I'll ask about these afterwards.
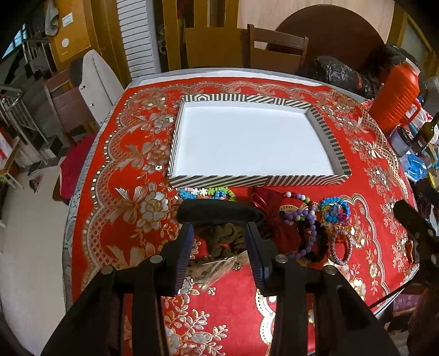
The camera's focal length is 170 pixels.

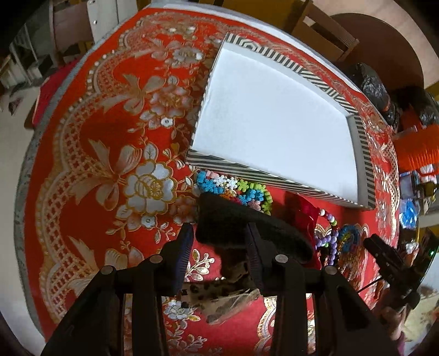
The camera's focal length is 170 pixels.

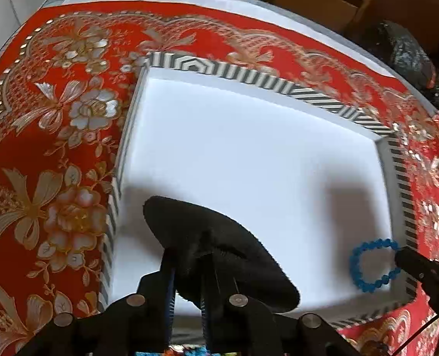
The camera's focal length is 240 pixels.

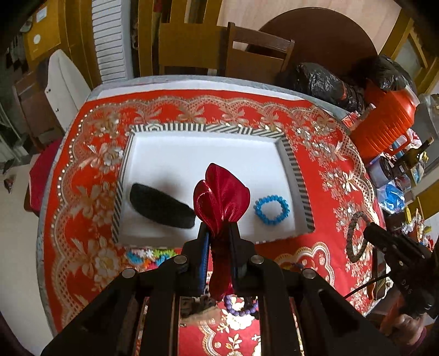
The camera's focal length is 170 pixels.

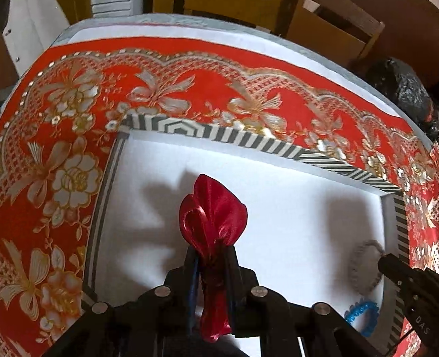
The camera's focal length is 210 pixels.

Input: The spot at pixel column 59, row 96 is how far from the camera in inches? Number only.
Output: 6.8
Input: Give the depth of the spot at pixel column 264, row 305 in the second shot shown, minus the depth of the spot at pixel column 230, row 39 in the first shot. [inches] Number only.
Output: -21.3
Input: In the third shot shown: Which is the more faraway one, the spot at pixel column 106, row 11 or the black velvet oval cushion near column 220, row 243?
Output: spot at pixel column 106, row 11
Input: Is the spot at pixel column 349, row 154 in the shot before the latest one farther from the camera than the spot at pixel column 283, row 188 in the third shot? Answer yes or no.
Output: yes
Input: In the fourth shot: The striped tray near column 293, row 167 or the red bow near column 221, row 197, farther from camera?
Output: striped tray
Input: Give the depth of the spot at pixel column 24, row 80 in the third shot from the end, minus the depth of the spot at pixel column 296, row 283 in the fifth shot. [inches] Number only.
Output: 1.0
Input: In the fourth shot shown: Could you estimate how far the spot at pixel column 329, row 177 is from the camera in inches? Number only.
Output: 14.9
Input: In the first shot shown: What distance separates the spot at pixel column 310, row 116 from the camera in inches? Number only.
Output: 14.7
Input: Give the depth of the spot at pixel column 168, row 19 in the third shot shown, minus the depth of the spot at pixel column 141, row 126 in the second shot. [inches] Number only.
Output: 4.4
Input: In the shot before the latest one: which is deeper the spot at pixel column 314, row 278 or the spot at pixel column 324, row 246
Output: spot at pixel column 324, row 246
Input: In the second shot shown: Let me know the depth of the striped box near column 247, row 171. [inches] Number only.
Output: 5.9
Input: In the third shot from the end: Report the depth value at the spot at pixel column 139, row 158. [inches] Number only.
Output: 7.3
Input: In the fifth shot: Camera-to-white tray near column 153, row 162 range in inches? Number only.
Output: 6.5
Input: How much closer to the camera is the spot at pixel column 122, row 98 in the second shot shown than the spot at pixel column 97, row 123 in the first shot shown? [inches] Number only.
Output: 22.6
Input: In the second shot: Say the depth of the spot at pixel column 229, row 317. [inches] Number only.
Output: 4.7
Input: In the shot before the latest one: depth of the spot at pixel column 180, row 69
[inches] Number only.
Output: 31.2
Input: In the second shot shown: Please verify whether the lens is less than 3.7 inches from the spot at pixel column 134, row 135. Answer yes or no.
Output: no
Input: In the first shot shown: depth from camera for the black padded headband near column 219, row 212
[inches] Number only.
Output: 7.8
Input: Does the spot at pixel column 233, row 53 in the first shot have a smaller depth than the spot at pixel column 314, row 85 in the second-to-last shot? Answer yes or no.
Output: no
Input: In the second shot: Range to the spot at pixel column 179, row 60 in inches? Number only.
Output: 7.6
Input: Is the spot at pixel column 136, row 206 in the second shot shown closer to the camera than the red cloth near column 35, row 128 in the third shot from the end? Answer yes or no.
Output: yes
